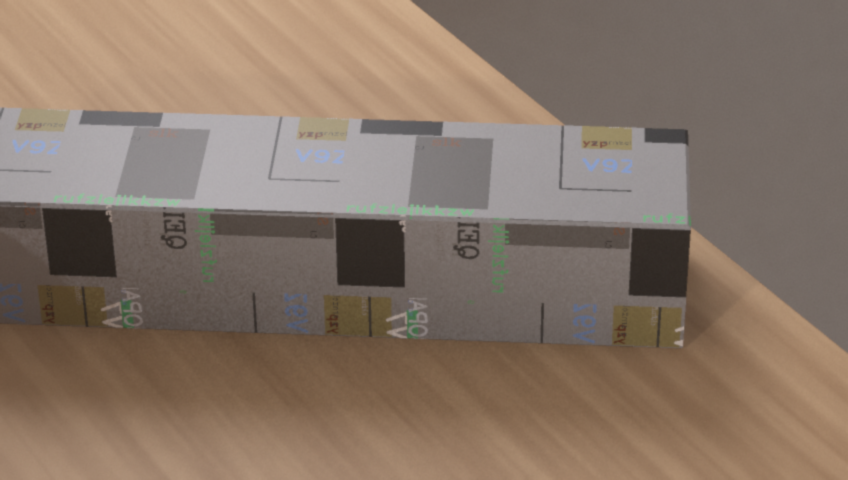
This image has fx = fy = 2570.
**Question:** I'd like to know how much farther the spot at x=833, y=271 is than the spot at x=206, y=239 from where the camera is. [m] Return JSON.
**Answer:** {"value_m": 1.382}

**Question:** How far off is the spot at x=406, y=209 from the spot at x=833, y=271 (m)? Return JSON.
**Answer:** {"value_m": 1.424}

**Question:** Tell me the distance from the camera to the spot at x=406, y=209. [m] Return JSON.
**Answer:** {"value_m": 0.588}

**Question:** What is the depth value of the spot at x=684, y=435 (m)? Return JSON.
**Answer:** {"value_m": 0.580}

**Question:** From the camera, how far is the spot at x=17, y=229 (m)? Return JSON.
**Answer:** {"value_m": 0.595}

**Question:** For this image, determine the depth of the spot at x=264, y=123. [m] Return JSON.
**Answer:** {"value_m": 0.616}

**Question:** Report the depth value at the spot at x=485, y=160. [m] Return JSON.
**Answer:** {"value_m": 0.604}

